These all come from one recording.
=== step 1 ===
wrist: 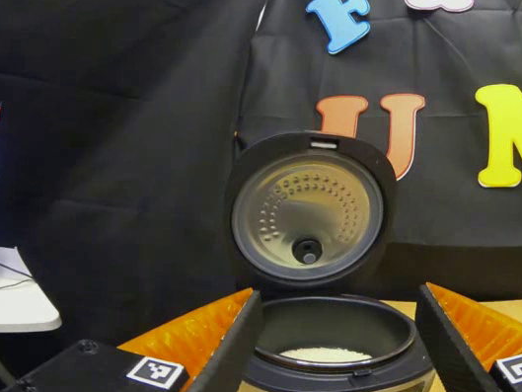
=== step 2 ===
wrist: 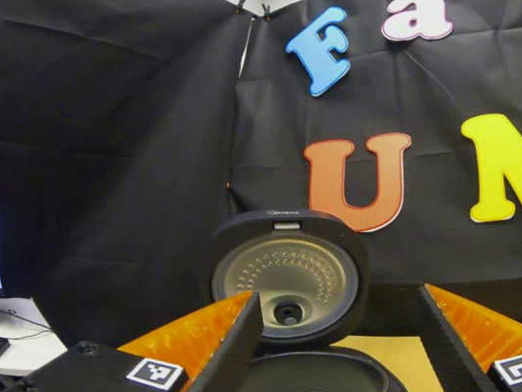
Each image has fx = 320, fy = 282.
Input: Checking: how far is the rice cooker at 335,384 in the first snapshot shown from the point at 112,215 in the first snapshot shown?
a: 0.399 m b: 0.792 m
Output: b
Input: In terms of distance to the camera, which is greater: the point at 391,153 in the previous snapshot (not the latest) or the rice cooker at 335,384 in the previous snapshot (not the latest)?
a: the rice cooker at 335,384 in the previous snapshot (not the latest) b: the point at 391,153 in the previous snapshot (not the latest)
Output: b
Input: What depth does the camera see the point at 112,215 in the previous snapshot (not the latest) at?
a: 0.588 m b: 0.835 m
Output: b
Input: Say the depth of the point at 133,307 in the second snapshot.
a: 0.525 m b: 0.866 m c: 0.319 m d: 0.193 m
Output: b
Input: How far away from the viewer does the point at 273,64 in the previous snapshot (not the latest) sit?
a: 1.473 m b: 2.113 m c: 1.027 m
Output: c
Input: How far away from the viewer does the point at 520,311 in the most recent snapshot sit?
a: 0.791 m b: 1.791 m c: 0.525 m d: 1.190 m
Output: c
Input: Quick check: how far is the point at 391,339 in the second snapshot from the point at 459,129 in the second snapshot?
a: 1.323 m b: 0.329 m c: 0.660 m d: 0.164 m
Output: c
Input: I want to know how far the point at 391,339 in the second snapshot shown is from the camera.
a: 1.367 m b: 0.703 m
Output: b
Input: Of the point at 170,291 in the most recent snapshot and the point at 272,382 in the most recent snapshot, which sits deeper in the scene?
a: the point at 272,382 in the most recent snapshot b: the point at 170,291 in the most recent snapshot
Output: b
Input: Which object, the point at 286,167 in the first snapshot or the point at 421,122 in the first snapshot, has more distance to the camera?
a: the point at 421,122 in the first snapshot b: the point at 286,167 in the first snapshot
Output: a
